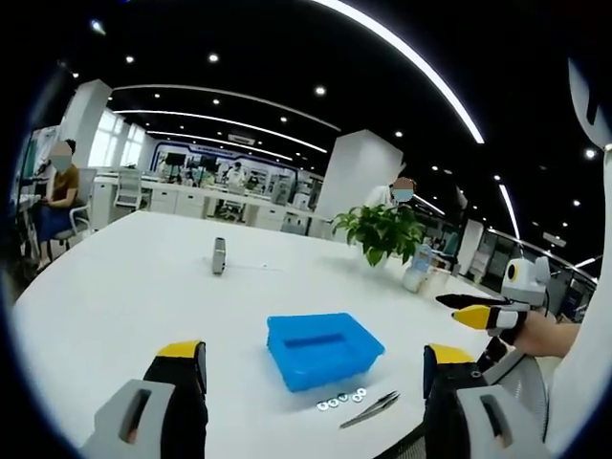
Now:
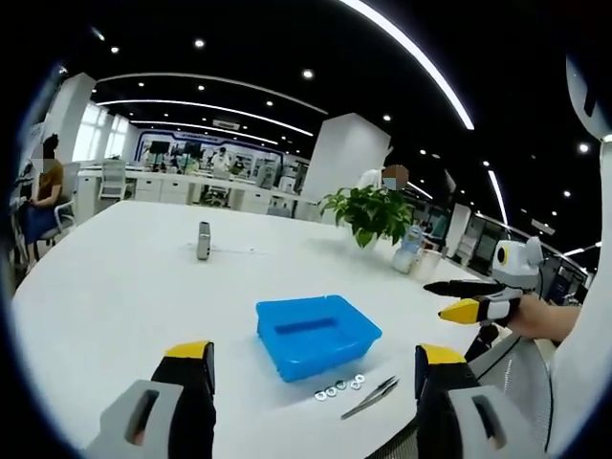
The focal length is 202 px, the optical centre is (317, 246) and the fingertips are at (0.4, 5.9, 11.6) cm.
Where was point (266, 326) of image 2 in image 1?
[275, 339]
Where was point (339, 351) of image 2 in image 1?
[344, 365]
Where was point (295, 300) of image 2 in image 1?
[304, 316]
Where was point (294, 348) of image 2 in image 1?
[301, 361]
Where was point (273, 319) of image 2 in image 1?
[282, 333]
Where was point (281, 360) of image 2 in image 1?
[288, 371]
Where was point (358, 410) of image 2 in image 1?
[358, 421]
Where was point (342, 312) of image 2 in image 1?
[349, 329]
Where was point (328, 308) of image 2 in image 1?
[335, 324]
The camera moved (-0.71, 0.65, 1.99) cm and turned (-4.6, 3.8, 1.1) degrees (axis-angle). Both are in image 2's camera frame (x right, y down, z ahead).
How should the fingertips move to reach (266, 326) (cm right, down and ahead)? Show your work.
Match in image 1: (275, 339)
Lens distortion: small
Without the rotation = (275, 339) rotated by (4.6, -3.8, -1.1) degrees = (264, 322)
Shift in y = 322 - 326 = -4 px, too small to triangulate
Estimated depth: about 24.0 cm
Right of the camera: about -6.5 cm
Down from the camera: about 10.3 cm
From the fingertips = (right, down, depth) - fingertips = (-6.5, 10.3, 24.0) - (0.4, 5.9, 11.6) = (-6.9, 4.4, 12.4) cm
Between the fingers? no
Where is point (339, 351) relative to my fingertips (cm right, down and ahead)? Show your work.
Match in image 1: (344, 365)
Lens distortion: too large to triangulate
Estimated depth: about 23.3 cm
Right of the camera: about 2.9 cm
Down from the camera: about 13.4 cm
From the fingertips = (right, down, depth) - fingertips = (2.9, 13.4, 23.3) - (0.4, 5.9, 11.6) = (2.5, 7.5, 11.7) cm
Between the fingers? no
